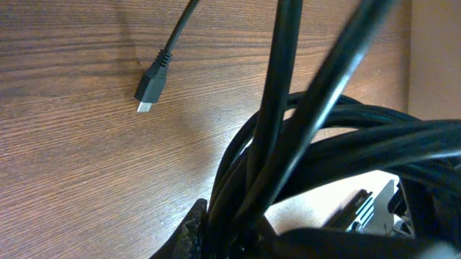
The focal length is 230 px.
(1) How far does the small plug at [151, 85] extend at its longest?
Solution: The estimate for the length of the small plug at [151, 85] is 55 millimeters.
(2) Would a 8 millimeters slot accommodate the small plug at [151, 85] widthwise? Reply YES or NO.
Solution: NO
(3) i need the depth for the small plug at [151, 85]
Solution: The small plug at [151, 85] sits 192 millimeters from the camera.
